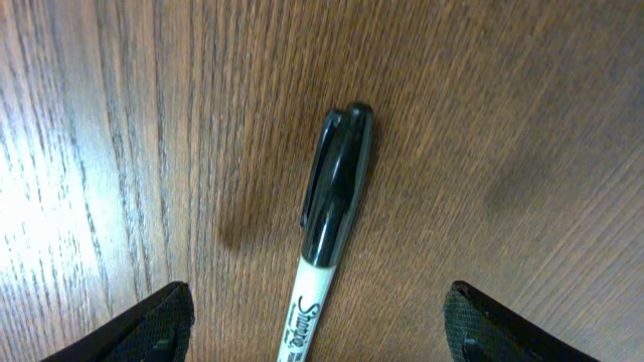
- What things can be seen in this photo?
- A white marker with a black cap lies on a brown wood-grain surface, with two black gripper tips at the bottom edge.
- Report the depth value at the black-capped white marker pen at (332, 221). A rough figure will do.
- 10 cm
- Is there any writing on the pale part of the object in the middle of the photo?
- Yes, dark lettering.
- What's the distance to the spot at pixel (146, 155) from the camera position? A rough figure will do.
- 9 cm
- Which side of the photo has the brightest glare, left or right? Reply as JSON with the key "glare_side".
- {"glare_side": "left"}
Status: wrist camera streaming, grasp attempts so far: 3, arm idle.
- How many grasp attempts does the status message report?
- 3 attempts
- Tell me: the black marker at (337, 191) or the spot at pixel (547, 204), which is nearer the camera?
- The black marker at (337, 191)
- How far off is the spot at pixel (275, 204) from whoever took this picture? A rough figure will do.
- 11 cm
